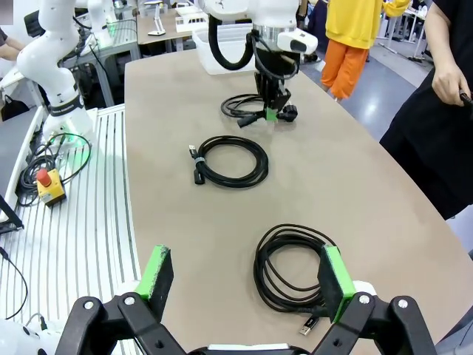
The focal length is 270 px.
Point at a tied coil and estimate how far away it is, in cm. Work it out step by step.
Pixel: (260, 166)
Edge pixels: (194, 161), (268, 161)
Span in pixels = 268 - 194 = 74 px
Actual span ≈ 14.9 cm
Distance = focal length × actual span / span in pixels = 270 × 14.9 / 74 = 54.4 cm
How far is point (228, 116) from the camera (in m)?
0.67
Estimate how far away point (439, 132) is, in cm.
53.8
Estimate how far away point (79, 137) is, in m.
0.82
